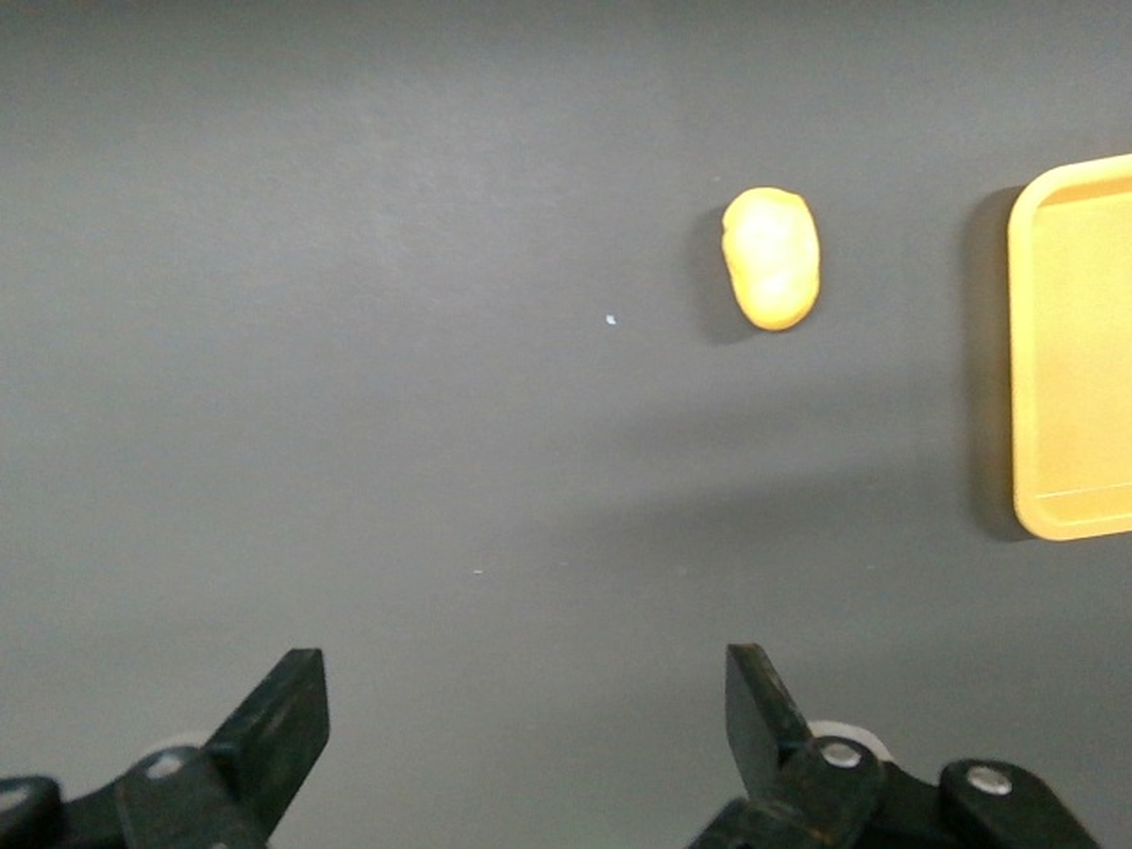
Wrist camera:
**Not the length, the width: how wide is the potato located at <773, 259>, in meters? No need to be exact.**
Probably around 0.06 meters.

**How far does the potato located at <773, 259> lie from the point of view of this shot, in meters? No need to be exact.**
The camera is 0.44 meters from the potato located at <773, 259>.

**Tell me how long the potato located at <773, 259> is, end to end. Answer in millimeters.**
Roughly 93 millimeters at its longest.

